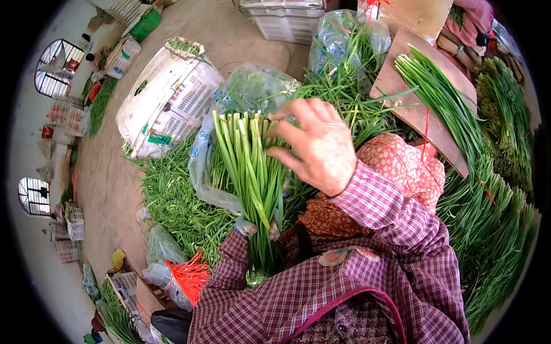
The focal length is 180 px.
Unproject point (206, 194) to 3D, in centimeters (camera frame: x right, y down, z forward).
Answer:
(-28.8, 10.8, 67.2)

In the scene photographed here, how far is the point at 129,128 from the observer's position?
62.2cm

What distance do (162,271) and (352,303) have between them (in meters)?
1.029

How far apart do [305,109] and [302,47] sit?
92.8 centimetres

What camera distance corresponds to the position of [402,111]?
0.362 m

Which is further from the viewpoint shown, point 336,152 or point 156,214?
point 156,214

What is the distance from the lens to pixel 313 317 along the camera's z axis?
5.68 inches

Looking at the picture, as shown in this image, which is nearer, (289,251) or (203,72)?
(289,251)

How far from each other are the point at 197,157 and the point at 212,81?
41.4 centimetres

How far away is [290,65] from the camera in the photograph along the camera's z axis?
864mm

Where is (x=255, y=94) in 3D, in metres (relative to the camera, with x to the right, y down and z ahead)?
(-0.074, -0.257, 0.569)

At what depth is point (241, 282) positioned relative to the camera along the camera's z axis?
0.357 meters

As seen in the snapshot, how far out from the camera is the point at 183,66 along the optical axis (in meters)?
0.605

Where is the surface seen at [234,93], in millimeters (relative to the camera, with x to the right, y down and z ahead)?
(-151, -265, 572)

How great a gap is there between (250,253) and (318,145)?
0.313m

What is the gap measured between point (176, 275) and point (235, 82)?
950mm

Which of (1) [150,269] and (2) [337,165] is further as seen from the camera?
(1) [150,269]

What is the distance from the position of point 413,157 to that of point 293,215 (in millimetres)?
471

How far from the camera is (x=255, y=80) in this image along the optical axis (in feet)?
1.970

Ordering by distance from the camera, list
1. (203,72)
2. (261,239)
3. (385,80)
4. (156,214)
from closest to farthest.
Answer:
(261,239), (385,80), (203,72), (156,214)

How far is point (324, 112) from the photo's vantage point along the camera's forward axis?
0.198m

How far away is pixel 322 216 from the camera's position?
423mm

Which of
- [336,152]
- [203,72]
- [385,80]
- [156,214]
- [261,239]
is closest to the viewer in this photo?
[336,152]
